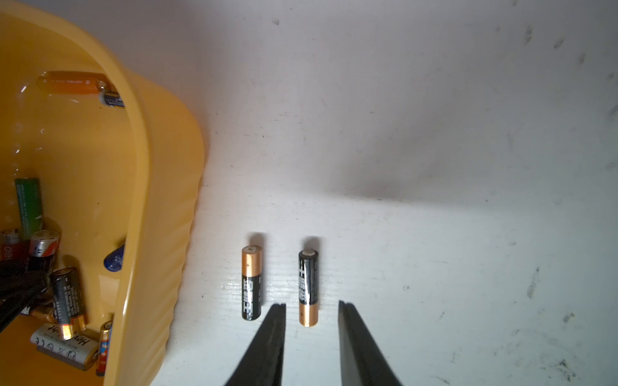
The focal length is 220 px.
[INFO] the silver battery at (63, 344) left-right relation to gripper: Left
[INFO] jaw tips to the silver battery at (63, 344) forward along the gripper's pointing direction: 3.5cm
